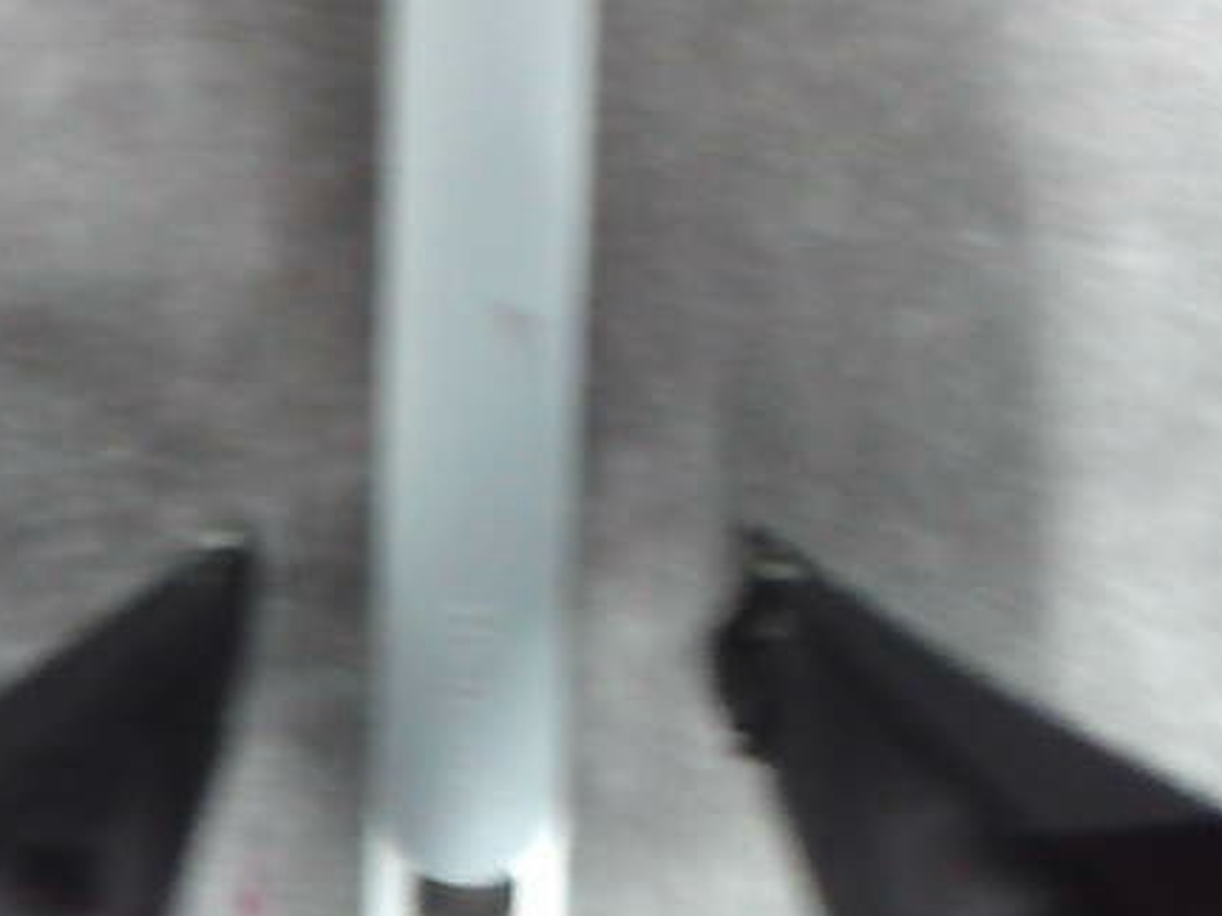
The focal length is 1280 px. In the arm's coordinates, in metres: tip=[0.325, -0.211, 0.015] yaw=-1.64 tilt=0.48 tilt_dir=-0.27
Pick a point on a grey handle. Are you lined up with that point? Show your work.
Grey handle: pixel (477, 347)
Going straight down, the gripper lands at: (491, 577)
Offset right in the image ≈ -0.003 m
Offset up in the image ≈ 0.023 m
Image right, in the arm's axes = (cos(yaw), sin(yaw)) = (cos(-1.64), sin(-1.64)) = (-0.069, -0.998)
Image up, in the arm's axes = (-sin(yaw), cos(yaw)) = (0.998, -0.069)
Move = offset right · image right + offset up · image up = -0.003 · (-0.069, -0.998) + 0.023 · (0.998, -0.069) = (0.023, 0.001) m
Target = tip + move = (0.325, -0.211) + (0.023, 0.001) = (0.348, -0.210) m
Distance to move = √(0.023² + 0.001²) = 0.023 m
Lined up (within 0.02 m)? 0.023 ≥ 0.02, so no
